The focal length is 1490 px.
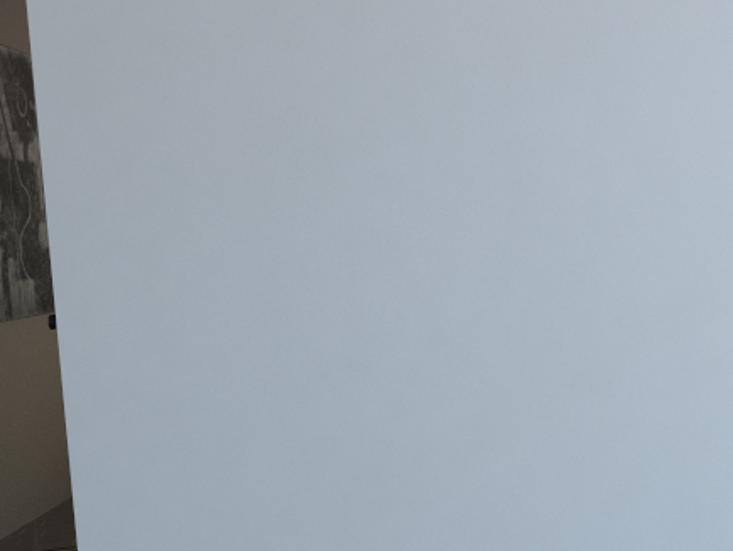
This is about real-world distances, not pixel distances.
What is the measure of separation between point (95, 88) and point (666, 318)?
89cm

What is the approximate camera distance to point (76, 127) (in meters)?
2.24

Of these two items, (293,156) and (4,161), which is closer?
(293,156)

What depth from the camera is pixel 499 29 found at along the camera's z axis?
2171 mm

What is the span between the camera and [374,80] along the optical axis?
2.19m

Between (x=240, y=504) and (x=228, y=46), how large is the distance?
663 millimetres

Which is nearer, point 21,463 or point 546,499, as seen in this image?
point 546,499

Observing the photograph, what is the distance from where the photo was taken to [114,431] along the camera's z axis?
2.25 metres

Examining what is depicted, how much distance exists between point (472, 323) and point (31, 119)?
513cm

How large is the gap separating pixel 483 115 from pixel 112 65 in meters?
0.53

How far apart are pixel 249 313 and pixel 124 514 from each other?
34 cm

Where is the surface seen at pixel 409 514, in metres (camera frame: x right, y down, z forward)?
(0.06, 0.35, 2.21)

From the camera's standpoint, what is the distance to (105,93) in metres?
2.23

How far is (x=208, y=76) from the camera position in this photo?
7.27 ft

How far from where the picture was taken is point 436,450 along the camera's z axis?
2202 millimetres

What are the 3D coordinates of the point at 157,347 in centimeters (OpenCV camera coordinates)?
(-29, 10, 224)

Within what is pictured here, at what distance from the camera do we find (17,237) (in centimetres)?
670

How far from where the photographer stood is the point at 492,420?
2.19 m

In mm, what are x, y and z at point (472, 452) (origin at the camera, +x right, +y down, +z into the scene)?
(155, 259, 2196)

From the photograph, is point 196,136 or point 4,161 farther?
point 4,161

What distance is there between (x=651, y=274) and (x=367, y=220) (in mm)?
422
